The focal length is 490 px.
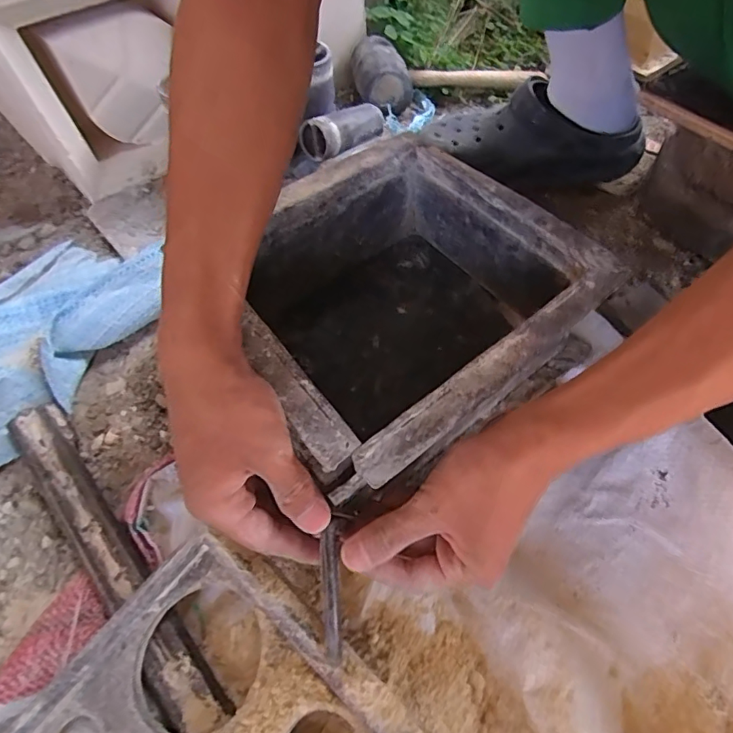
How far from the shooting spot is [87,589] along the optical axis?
37.2cm

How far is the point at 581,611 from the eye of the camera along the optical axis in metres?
0.333

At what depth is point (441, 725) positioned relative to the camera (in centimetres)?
31.0

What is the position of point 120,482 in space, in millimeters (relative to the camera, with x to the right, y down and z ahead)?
(-188, 87, 423)

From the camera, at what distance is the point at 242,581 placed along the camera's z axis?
1.086 feet

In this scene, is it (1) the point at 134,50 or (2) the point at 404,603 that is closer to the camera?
(2) the point at 404,603

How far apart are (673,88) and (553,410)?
0.397 meters

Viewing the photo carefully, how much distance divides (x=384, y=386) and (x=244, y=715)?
0.229 m

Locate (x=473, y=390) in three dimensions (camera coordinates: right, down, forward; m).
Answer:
(0.067, 0.013, 0.295)

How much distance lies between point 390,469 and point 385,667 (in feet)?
0.451

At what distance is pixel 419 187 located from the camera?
0.458 meters

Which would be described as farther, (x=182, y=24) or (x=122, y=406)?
(x=122, y=406)

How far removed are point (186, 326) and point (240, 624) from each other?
0.675 ft

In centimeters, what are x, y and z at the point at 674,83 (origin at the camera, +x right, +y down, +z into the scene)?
(30.7, -28.1, 43.0)

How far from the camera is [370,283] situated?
0.490 meters

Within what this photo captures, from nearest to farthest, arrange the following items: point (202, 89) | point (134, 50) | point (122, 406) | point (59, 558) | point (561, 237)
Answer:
point (202, 89) < point (561, 237) < point (59, 558) < point (122, 406) < point (134, 50)

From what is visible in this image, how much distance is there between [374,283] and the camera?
1.607ft

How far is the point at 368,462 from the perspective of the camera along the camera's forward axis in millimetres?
279

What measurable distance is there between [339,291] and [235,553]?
25.0cm

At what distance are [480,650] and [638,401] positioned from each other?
200mm

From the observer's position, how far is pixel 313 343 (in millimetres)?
455

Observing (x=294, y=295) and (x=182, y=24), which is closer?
(x=182, y=24)

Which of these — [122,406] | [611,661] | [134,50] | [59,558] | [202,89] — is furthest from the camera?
[134,50]
